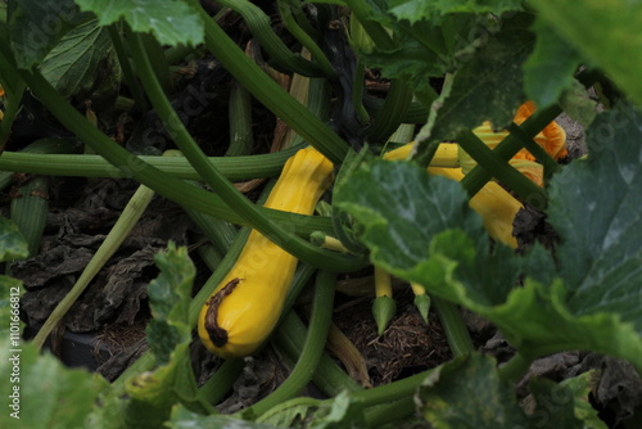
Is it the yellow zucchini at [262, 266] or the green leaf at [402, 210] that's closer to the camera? The green leaf
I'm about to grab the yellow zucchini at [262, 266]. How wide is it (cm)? 5.4 centimeters
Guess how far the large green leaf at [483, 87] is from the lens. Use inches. 42.0 inches
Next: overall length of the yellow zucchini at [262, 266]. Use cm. 21.1 centimeters
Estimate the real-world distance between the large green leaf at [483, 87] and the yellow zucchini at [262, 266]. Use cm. 32.4 centimeters
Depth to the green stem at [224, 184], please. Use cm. 116.5 centimeters
